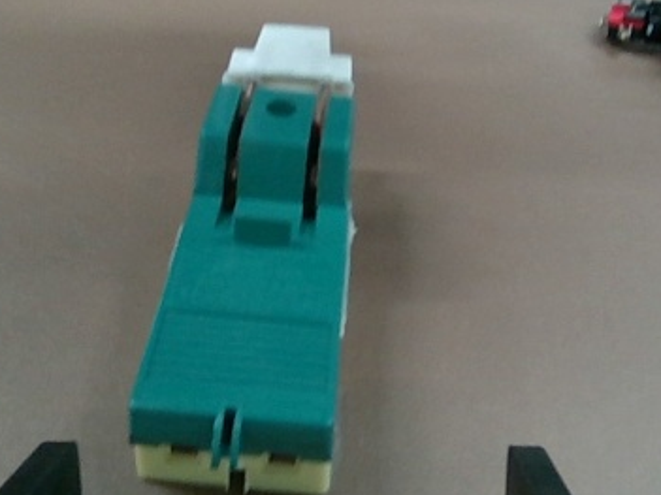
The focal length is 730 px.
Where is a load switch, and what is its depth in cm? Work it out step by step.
Pixel: (258, 298)
Opposite edges: (175, 250), (349, 266)
Size in the image = sqrt((349 - 175)^2 + (266 - 250)^2) = 175 px
Physical size ≈ 4.4 cm
Distance = focal length * physical size / size in the image = 730 * 4.4 / 175 = 18.4 cm
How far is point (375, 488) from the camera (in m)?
0.172
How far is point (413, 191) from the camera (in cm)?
26.2
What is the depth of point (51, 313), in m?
0.205
